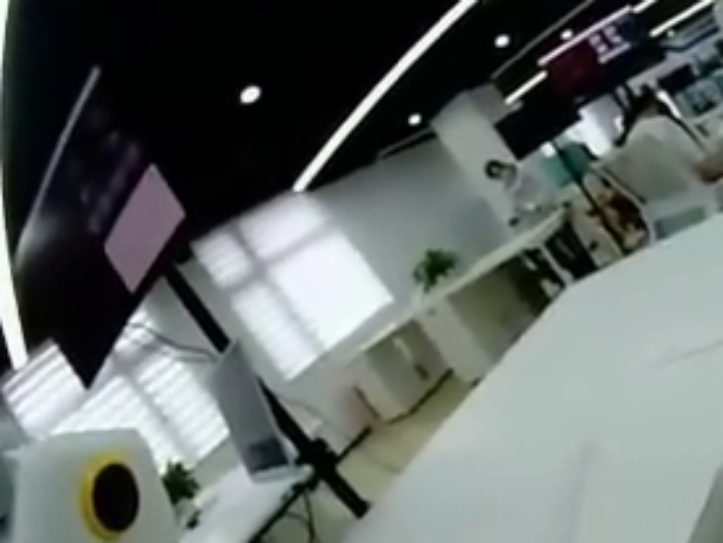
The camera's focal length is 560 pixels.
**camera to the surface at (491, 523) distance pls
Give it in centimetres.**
Around 50.3 centimetres

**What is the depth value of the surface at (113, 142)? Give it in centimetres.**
Around 85.5 centimetres

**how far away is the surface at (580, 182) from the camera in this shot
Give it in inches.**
Around 143.2 inches

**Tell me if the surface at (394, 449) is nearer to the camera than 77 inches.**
Nope

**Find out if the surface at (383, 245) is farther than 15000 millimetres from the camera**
Nope

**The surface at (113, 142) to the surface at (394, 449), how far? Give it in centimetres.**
Around 377.9 centimetres

